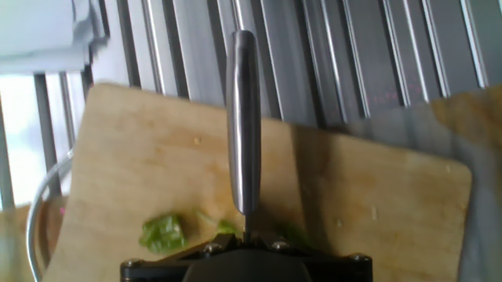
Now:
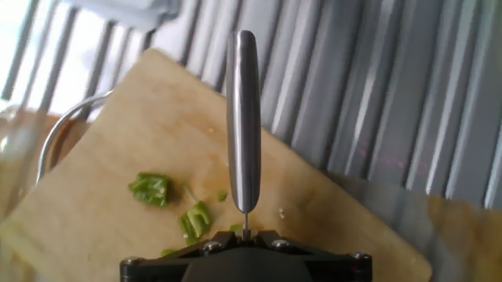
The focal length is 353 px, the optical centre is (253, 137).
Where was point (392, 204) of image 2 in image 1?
[401, 127]
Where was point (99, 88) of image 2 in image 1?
[58, 154]
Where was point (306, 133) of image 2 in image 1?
[289, 99]
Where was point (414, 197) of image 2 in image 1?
[417, 110]
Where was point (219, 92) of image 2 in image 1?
[187, 98]
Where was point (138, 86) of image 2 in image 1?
[98, 132]
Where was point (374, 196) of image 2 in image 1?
[381, 128]
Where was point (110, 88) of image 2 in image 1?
[70, 148]
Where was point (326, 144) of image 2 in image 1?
[313, 101]
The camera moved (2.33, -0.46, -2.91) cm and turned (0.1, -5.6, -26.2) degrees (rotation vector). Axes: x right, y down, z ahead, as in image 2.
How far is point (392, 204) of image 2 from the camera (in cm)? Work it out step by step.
Same point in image 1: (401, 127)
Lens distortion: small
Without the rotation = (401, 127) rotated by (-0.1, 5.6, 26.2) degrees = (431, 205)
Parallax in x = 431 - 392 = 39 px
Pixels from centre = 431 - 253 = 178 px
Depth = (focal length * move right - pixels from centre * move ahead) / parallax = (353 * 2.33 - 178 * (-2.91)) / 39 = (822.49 - (-517.98)) / 39 = 1340.47 / 39 = 34.4 cm
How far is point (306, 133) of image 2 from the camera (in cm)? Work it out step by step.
Same point in image 1: (289, 99)
Lens distortion: small
Without the rotation = (289, 99) rotated by (-0.1, 5.6, 26.2) degrees = (336, 127)
Parallax in x = 336 - 306 = 30 px
Pixels from centre = 336 - 253 = 83 px
Depth = (focal length * move right - pixels from centre * move ahead) / parallax = (353 * 2.33 - 83 * (-2.91)) / 30 = (822.49 - (-241.53)) / 30 = 1064.02 / 30 = 35.5 cm
